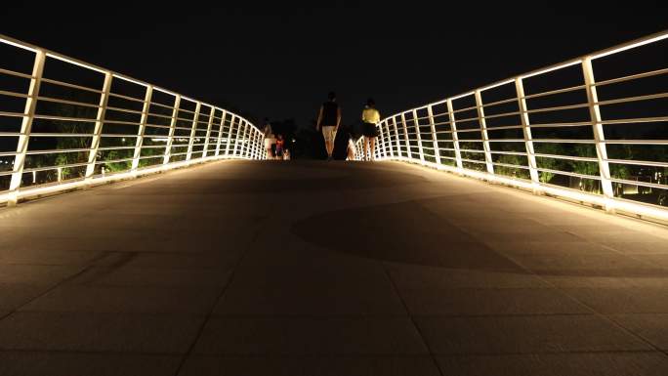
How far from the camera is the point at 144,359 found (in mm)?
2260

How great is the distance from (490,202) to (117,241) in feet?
15.3

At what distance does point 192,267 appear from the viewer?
3662 mm

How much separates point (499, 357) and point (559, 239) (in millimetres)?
2694

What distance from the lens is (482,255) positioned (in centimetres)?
411

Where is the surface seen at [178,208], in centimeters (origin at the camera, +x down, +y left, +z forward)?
(24, 181, 612)

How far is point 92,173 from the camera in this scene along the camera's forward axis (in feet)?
26.1

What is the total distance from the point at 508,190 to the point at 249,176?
4.86 m

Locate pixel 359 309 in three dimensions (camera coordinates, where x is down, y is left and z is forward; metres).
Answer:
(0.67, -0.14, 2.91)

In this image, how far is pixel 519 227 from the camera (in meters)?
5.28

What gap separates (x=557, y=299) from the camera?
3.09m

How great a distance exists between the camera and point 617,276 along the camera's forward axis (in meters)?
3.54

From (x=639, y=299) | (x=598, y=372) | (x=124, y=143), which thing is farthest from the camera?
(x=124, y=143)

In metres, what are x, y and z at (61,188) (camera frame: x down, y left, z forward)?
(0.01, 3.73, 7.21)

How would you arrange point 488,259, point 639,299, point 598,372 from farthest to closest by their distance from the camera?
point 488,259 > point 639,299 > point 598,372

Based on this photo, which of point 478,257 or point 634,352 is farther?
point 478,257

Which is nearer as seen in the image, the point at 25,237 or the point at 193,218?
the point at 25,237

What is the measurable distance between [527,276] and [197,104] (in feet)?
35.1

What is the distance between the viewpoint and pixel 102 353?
2.32m

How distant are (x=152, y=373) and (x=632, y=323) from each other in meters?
2.34

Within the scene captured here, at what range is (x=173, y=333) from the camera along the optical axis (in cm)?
254

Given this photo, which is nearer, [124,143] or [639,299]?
[639,299]

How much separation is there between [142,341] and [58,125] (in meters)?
44.1
